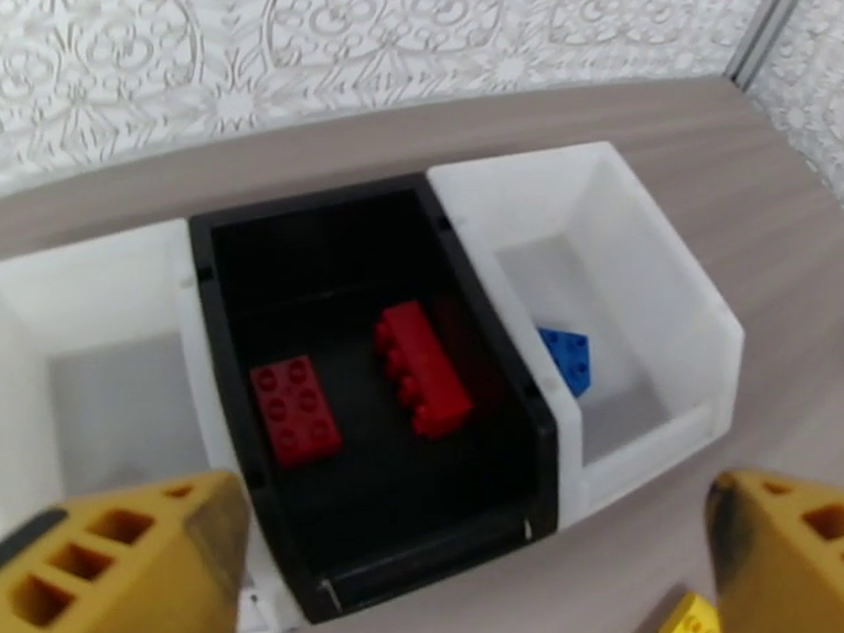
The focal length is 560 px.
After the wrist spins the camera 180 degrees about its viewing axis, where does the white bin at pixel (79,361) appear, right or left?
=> Right
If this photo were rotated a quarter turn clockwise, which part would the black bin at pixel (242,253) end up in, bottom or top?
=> Top
